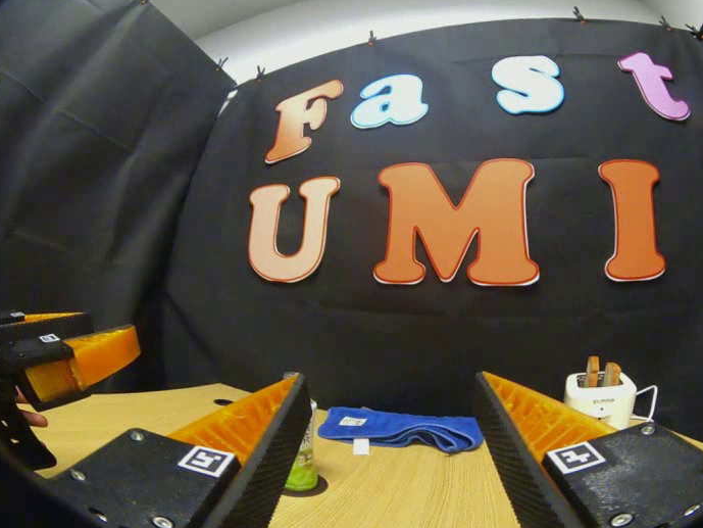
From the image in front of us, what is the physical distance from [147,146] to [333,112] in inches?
25.42

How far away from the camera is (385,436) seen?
0.572 m

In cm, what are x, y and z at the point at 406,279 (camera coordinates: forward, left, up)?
(69.9, -11.9, -3.9)

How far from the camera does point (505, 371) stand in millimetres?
589

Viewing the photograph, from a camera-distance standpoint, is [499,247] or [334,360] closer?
[499,247]

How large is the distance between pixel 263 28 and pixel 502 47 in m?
1.487

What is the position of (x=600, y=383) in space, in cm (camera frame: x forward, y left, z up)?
(40.4, -41.9, -25.3)

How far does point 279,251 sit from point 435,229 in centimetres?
41.7

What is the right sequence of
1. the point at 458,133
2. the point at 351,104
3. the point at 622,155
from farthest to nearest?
1. the point at 351,104
2. the point at 458,133
3. the point at 622,155

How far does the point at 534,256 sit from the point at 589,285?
137mm

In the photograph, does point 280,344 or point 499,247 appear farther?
point 280,344

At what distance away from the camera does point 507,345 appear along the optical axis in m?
0.591

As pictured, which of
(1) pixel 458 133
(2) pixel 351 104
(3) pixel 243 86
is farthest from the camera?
(3) pixel 243 86

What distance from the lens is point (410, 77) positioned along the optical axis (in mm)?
822

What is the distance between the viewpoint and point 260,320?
33.49 inches

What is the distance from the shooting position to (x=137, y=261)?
0.821 m

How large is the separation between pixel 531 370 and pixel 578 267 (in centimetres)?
25.9

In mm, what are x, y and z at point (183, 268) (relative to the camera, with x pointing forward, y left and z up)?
(975, 560, -27)

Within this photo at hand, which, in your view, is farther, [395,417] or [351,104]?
[351,104]

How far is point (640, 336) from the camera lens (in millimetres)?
443

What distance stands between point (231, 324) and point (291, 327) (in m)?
0.211

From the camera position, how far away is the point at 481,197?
64.4 cm

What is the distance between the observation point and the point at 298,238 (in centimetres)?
83.7
